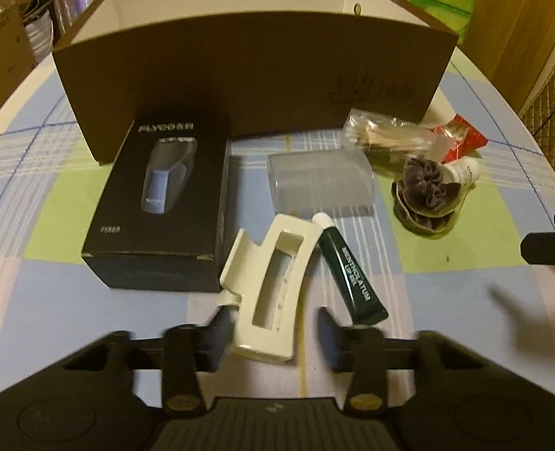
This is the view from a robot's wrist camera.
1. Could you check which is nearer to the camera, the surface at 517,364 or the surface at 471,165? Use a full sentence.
Between the surface at 517,364 and the surface at 471,165, the one that comes first in depth is the surface at 517,364.
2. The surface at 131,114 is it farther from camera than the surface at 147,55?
yes
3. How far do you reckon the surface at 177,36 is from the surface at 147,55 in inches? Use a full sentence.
A string stretched from the surface at 177,36 to the surface at 147,55 would measure 1.0in.
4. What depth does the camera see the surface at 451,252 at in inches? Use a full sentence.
The range from the camera to the surface at 451,252 is 8.7in.
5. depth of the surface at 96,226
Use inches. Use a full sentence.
In camera coordinates, the surface at 96,226 has a depth of 6.3in.
